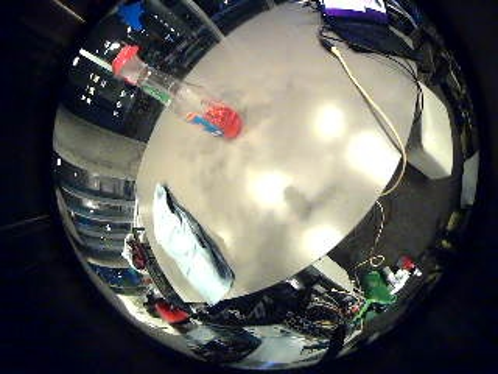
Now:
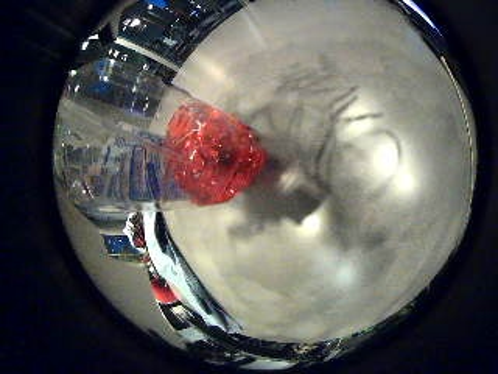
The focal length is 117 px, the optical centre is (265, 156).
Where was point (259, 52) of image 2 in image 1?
[225, 90]
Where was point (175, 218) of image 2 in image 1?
[184, 184]
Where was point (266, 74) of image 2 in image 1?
[228, 101]
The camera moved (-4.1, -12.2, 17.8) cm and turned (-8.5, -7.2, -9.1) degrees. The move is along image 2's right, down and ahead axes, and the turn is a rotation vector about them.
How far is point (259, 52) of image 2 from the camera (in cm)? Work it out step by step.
Same point in image 1: (225, 90)
Lens distortion: too large to triangulate
Depth by eye ≈ 14.0 cm
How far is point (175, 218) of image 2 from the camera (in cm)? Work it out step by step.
Same point in image 1: (184, 184)
Lens distortion: too large to triangulate
Depth by eye ≈ 17.7 cm
